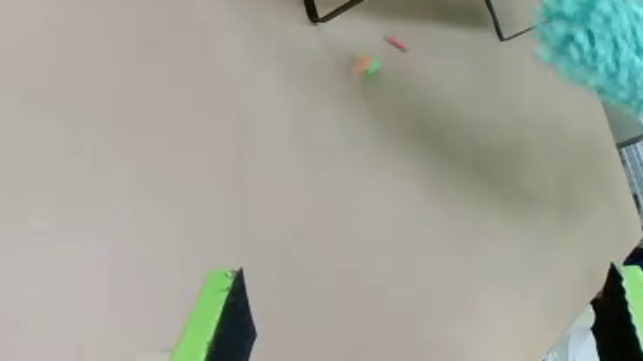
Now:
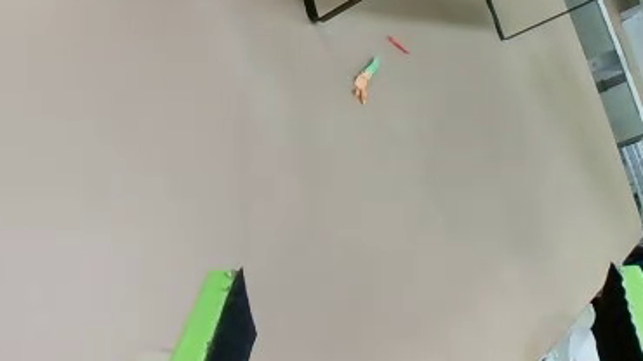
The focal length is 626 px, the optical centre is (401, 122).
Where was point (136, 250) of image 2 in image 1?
[137, 251]
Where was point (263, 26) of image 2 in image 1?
[263, 28]
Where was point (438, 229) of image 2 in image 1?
[438, 230]
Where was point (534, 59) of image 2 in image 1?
[533, 61]
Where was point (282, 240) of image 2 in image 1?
[282, 241]
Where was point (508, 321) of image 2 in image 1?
[507, 322]
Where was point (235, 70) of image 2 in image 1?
[235, 71]
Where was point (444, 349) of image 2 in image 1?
[443, 350]
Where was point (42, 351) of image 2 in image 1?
[43, 351]
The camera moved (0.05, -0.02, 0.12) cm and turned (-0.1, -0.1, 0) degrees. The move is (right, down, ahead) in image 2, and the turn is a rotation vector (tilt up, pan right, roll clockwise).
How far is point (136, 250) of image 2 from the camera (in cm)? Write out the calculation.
In image 1: (137, 251)
Lens distortion: too large to triangulate
Estimated depth ≈ 33.4 cm
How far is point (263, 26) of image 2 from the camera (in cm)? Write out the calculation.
In image 1: (263, 28)
Lens distortion: small
With the camera's turn undone = (263, 28) rotated by (0.1, 0.1, 0) degrees = (264, 27)
Disparity in x = 264 − 263 = 1 px, too small to triangulate
Estimated depth ≈ 50.3 cm
